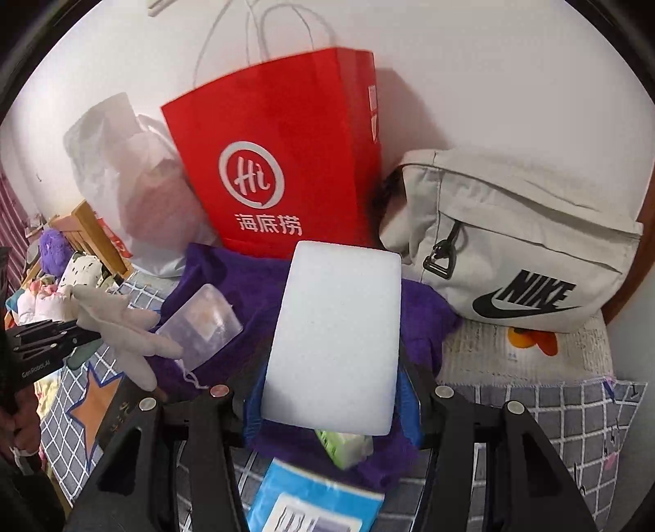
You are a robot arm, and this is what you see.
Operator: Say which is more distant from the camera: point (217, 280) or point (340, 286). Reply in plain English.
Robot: Farther: point (217, 280)
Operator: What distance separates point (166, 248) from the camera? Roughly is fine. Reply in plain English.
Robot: It's 32 centimeters away.
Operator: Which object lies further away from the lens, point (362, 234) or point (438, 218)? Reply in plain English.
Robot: Point (362, 234) sits farther back.
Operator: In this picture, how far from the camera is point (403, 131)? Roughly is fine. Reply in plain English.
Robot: I'd estimate 27 centimeters.
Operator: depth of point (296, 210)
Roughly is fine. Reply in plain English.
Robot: I'd estimate 26 centimeters.
